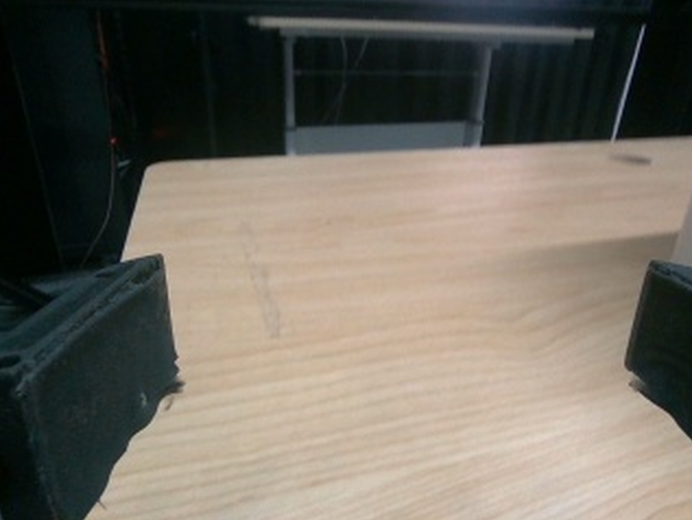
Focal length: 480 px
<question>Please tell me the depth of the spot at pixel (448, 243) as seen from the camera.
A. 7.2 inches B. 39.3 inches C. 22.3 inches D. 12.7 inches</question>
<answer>D.</answer>
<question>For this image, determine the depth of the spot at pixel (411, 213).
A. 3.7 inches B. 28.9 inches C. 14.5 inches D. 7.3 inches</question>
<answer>C.</answer>
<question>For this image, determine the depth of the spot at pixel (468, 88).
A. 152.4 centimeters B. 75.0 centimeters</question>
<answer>A.</answer>
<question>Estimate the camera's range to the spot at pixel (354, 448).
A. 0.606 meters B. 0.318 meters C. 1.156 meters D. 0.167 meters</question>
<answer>D.</answer>
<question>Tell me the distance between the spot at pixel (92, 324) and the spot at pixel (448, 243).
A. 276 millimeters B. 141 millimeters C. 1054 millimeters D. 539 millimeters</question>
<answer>A.</answer>
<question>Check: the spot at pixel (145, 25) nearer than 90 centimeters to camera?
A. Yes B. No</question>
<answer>B.</answer>
